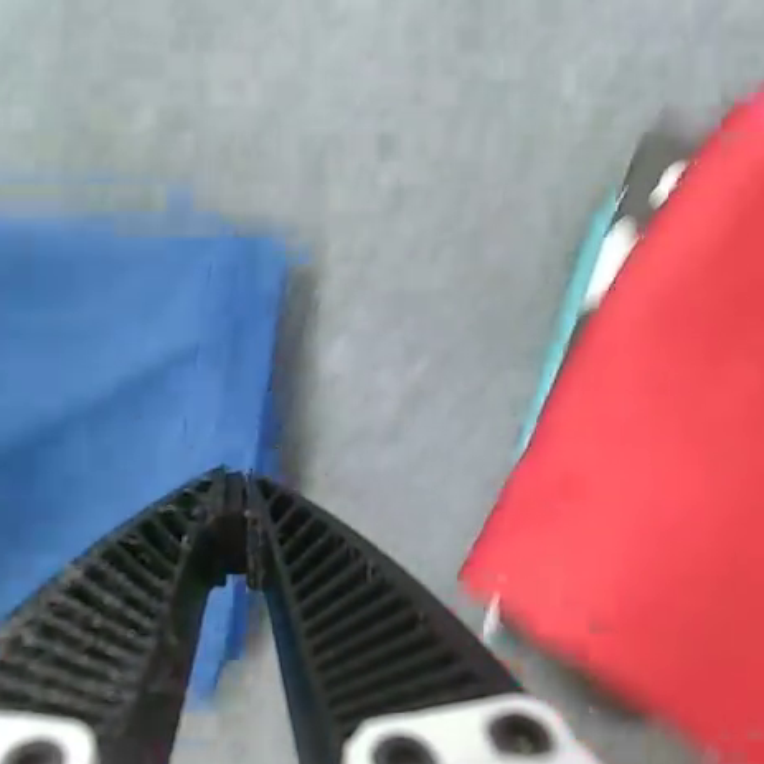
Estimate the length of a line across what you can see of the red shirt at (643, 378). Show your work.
True size ≈ 14.4 cm
Opposite edges: (643, 139), (643, 708)
Size in the image = 708 − 139 = 569 px
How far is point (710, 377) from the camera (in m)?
0.17
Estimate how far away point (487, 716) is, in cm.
7.8
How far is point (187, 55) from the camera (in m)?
0.23
